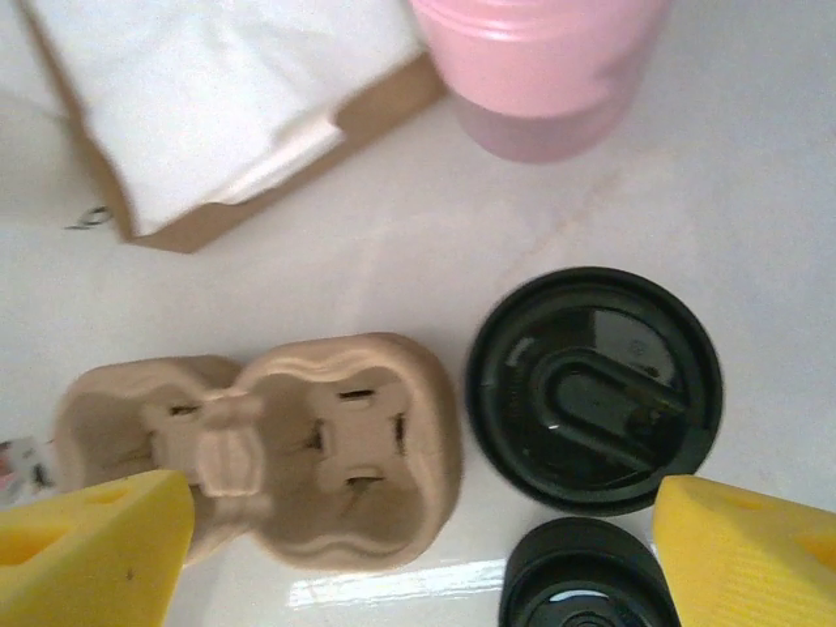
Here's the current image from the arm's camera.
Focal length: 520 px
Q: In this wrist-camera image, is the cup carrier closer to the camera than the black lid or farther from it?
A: farther
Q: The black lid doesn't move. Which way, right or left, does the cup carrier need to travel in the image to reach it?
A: right
